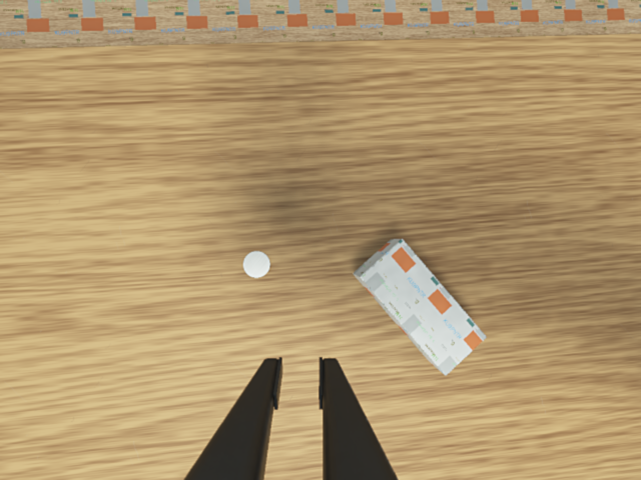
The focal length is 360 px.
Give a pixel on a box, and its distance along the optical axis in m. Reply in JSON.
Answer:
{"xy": [420, 305], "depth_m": 0.329}

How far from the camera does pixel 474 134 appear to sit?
376 millimetres

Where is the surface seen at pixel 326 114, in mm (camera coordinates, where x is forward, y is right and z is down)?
(364, 6, -126)

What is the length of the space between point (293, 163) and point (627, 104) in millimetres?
366

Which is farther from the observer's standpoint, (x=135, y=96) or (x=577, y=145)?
(x=577, y=145)

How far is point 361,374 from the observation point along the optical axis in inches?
14.31

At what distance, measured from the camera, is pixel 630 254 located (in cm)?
38.9

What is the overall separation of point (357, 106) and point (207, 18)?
1113 mm

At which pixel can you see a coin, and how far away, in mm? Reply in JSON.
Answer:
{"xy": [256, 264], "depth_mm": 354}

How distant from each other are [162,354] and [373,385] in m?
0.209

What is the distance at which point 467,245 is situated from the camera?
1.227 ft

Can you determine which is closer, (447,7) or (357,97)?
(357,97)

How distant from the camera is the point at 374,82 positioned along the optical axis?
1.208 ft

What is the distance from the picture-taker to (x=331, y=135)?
0.364m

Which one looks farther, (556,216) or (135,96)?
(556,216)

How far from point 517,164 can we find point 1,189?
508 millimetres

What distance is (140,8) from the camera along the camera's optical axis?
1.188m

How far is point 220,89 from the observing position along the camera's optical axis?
356 mm

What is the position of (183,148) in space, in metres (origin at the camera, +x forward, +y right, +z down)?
(0.352, -0.133, -0.089)
